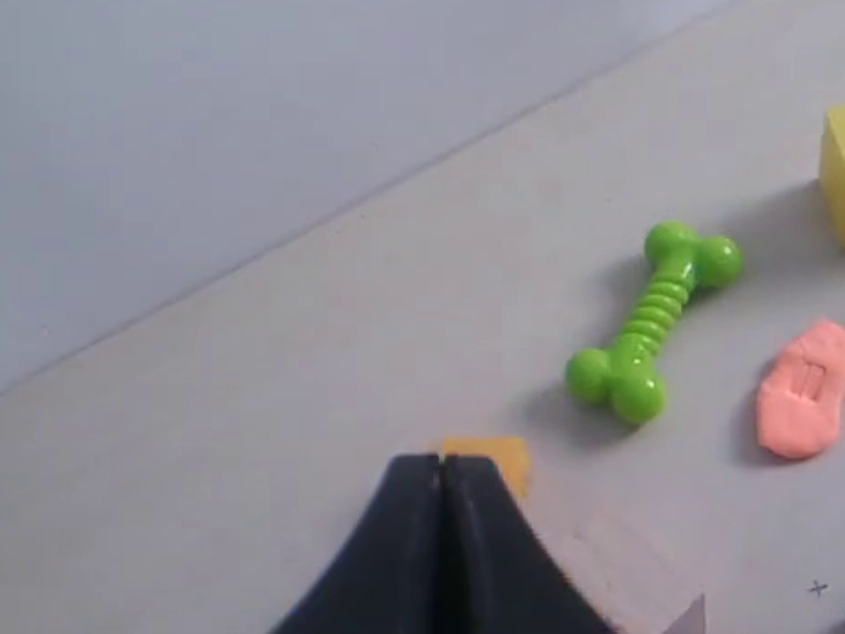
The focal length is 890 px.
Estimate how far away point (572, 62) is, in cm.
67.3
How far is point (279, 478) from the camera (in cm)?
54.9
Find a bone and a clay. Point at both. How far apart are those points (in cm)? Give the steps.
Bone: at (654, 321), depth ≈ 51.5 cm
Clay: at (805, 390), depth ≈ 48.4 cm
Difference in the image plane ≈ 8.1 cm
Depth difference = 51.5 - 48.4 = 3.1 cm
Distance = sqrt(difference in the image plane^2 + depth difference^2) = sqrt(8.1^2 + 3.1^2) = 8.7 cm
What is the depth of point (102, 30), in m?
0.503
